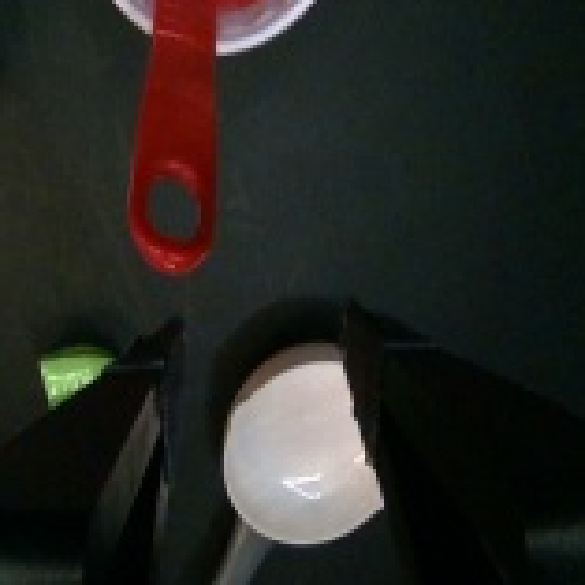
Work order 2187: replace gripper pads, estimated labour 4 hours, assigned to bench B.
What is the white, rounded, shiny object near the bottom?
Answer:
A ladle or large spoon
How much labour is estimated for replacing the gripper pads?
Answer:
The estimated labour is 4 hours.
depth check: the white ladle at pixel (299, 437) vs the surface at (288, 57), which is farther
Answer:
white ladle at pixel (299, 437)
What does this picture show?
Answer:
A dark surface seen between two black gripper fingers, with a white ladle-like utensil, a red handle with a hole in its end, and part of a bright green object.
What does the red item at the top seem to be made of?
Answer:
Plastic, by the look of it
